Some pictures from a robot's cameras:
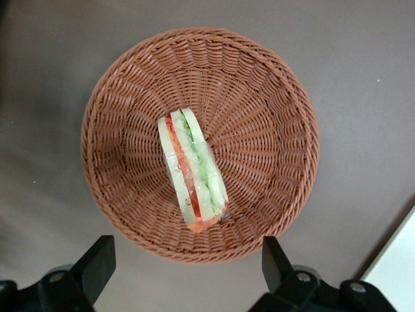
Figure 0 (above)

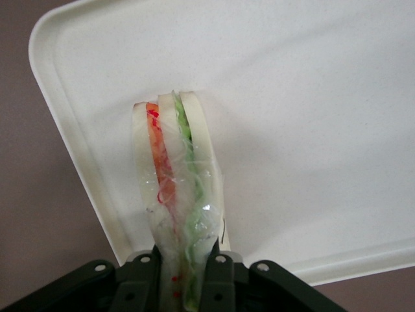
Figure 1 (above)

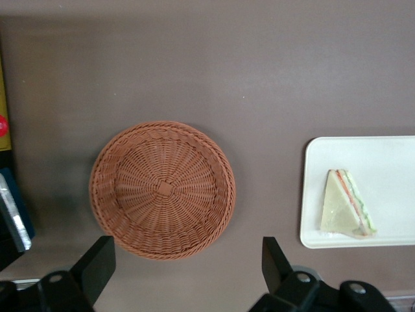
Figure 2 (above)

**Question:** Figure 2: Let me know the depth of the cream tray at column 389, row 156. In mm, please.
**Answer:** Somewhere near 570 millimetres.

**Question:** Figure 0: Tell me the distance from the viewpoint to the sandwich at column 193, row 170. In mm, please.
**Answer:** The camera is 270 millimetres from the sandwich at column 193, row 170.

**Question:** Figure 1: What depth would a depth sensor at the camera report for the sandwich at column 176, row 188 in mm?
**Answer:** I'd say 148 millimetres.

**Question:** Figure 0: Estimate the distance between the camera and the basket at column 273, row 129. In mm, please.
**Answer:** I'd say 337 millimetres.

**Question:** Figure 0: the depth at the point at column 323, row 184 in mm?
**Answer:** It's 362 millimetres away.

